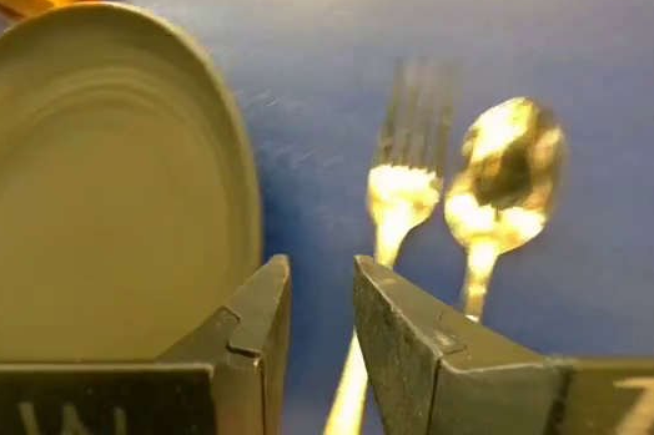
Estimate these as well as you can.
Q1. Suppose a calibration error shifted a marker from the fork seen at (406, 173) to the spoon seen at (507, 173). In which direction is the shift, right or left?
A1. right

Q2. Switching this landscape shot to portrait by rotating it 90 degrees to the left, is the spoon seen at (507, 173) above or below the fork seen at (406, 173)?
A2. above

